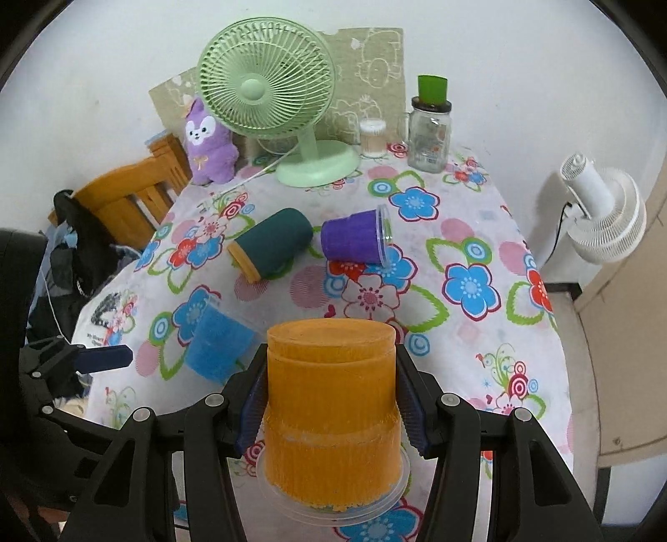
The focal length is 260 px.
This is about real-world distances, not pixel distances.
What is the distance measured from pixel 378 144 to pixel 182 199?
1.551 ft

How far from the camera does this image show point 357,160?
48.5 cm

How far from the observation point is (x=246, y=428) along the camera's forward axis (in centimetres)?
7.0

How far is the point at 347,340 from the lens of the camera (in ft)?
0.30

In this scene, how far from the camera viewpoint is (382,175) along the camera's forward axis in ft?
1.48

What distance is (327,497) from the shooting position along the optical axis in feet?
0.25

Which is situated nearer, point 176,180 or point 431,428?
point 431,428

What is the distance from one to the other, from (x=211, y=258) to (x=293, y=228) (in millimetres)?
162

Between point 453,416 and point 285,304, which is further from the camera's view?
point 285,304

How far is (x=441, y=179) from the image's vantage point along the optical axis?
42.7cm

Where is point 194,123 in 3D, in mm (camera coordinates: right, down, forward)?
(-307, -361, 432)

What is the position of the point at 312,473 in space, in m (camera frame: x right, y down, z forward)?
(-0.007, 0.072, 0.079)

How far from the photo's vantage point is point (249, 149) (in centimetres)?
56.6

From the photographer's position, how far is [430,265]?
32.3 centimetres

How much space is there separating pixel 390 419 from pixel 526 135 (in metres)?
0.73

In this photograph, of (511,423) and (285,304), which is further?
(285,304)

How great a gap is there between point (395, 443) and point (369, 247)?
22.7cm

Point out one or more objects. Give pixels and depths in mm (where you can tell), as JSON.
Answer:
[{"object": "orange cup", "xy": [332, 400], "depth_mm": 81}, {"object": "green desk fan", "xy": [275, 100], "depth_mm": 286}, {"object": "small cotton-swab container", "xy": [372, 138], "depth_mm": 455}, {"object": "purple plush toy", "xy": [209, 142], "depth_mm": 453}, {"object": "wooden chair", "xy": [125, 196], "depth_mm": 629}, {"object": "white fan", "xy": [600, 217]}]
